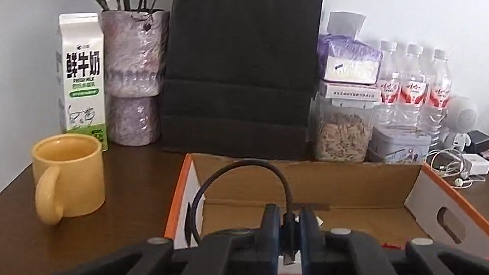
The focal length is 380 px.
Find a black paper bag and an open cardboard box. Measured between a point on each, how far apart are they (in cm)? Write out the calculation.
Black paper bag: pixel (243, 63), depth: about 62.3 cm
Open cardboard box: pixel (308, 184), depth: about 49.9 cm
Offset in the image plane: about 20.9 cm
Depth offset = 62.3 - 49.9 = 12.4 cm
Straight-line distance = sqrt(offset in the image plane^2 + depth offset^2) = sqrt(20.9^2 + 12.4^2) = 24.3 cm
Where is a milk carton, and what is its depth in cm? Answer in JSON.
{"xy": [83, 78], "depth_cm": 53.8}
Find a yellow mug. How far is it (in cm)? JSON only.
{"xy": [67, 179], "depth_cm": 38.0}
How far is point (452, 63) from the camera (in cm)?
79.0
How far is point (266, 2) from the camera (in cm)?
60.4
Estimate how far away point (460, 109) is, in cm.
76.1
